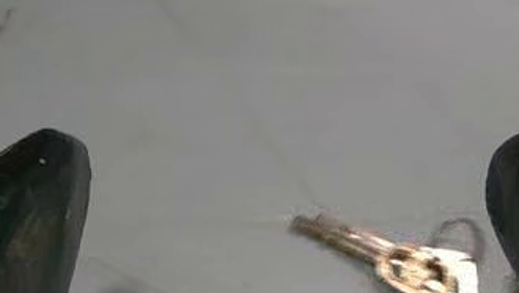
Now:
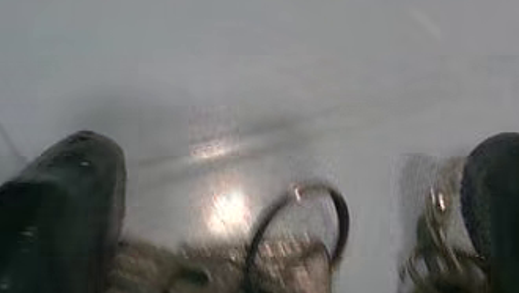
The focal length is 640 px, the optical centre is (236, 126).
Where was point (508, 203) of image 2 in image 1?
on the gripper
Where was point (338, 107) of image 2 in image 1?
hidden
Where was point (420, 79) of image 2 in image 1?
out of view
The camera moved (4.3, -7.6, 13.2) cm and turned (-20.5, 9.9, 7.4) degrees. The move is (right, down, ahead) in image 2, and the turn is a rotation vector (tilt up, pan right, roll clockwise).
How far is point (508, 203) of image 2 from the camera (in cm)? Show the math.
In image 1: it moves with the camera, so can't triangulate
Estimated depth ≈ 8.6 cm
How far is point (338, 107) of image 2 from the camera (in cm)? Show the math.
In image 1: hidden, so can't triangulate
Estimated depth ≈ 13.9 cm
